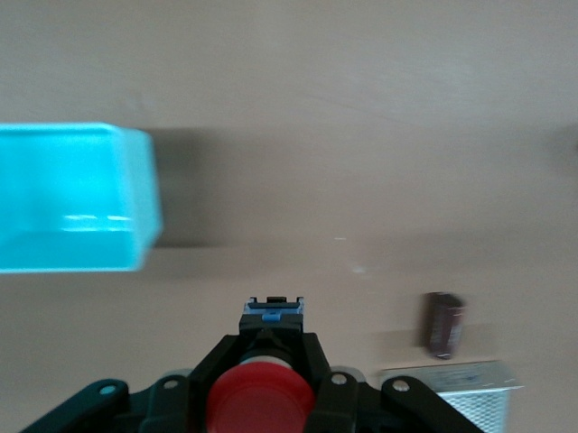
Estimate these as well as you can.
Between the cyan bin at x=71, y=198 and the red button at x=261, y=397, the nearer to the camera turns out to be the red button.
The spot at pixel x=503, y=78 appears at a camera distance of 12 inches.
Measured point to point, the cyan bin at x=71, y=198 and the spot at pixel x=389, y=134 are 12 inches apart.
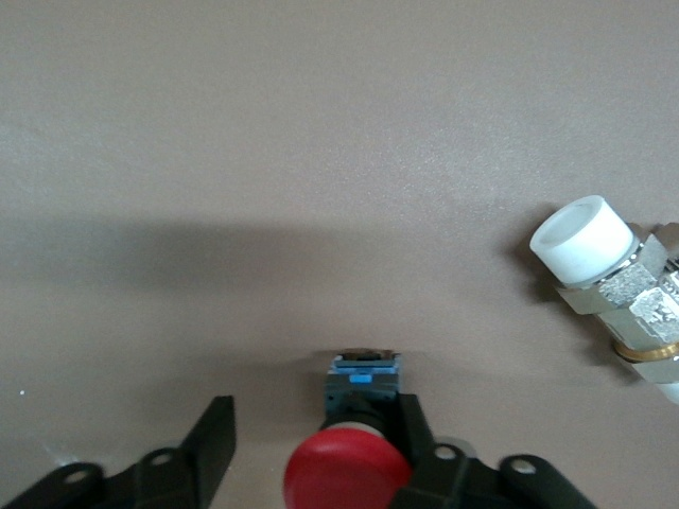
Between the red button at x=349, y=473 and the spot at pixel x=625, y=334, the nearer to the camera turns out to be the red button at x=349, y=473.
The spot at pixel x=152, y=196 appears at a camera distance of 7 inches.
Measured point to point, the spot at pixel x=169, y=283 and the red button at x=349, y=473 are 5 inches apart.
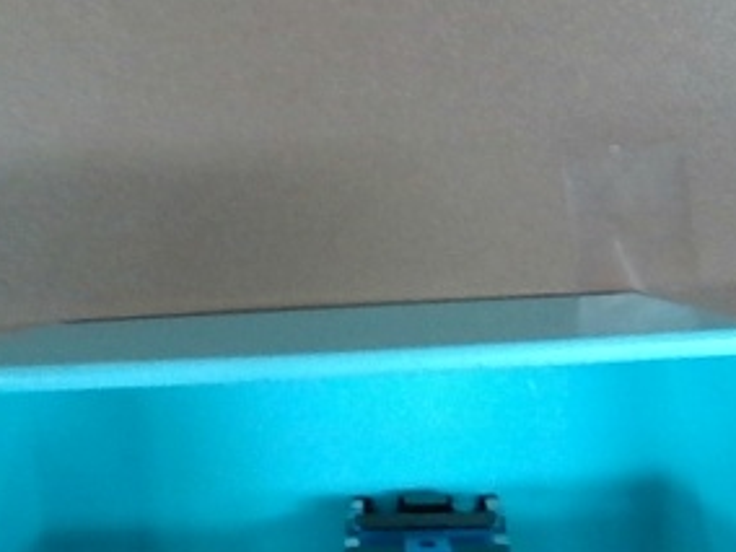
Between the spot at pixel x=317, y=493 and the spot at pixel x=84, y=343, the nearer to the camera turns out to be the spot at pixel x=84, y=343.
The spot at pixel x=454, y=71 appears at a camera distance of 8 inches.
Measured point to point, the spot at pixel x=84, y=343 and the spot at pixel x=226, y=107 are 2 inches apart.
